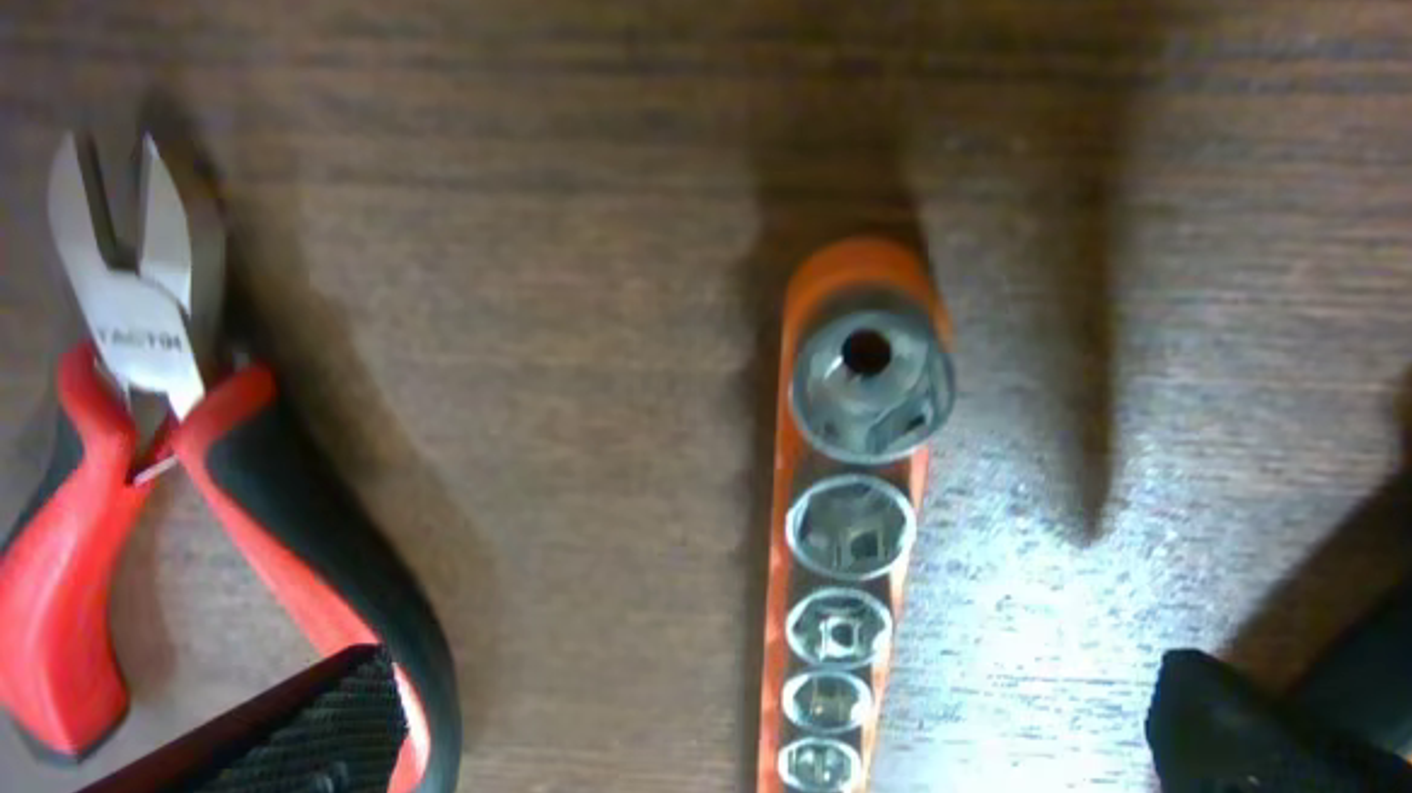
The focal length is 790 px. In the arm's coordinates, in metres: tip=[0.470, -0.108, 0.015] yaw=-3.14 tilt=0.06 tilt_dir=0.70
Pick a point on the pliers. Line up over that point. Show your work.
Pliers: at (163, 409)
Going straight down, the gripper lands at: (766, 671)
Offset right in the image ≈ -0.076 m
Offset up in the image ≈ 0.029 m
Image right, in the arm's axes = (cos(yaw), sin(yaw)) = (cos(-3.14), sin(-3.14)) = (-1.000, -0.002)
Image up, in the arm's axes = (-sin(yaw), cos(yaw)) = (0.002, -1.000)
Move = offset right × image right + offset up × image up = -0.076 × (-1.000, -0.002) + 0.029 × (0.002, -1.000) = (0.076, -0.029) m
Goal = tip + move = (0.470, -0.108) + (0.076, -0.029) = (0.546, -0.137) m
Length of the move = √(0.076² + (-0.029)²) = 0.081 m
Lined up before moving (within 0.02 m)? 0.081 ≥ 0.02, so no
